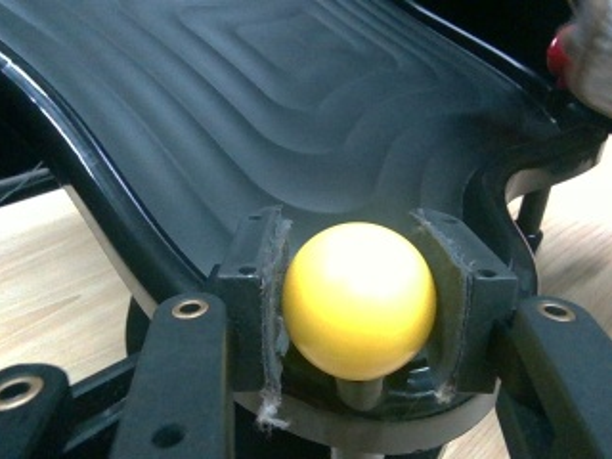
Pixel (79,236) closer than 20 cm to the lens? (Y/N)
N.
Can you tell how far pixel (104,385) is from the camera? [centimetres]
6.4
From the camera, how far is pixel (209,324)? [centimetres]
6.8
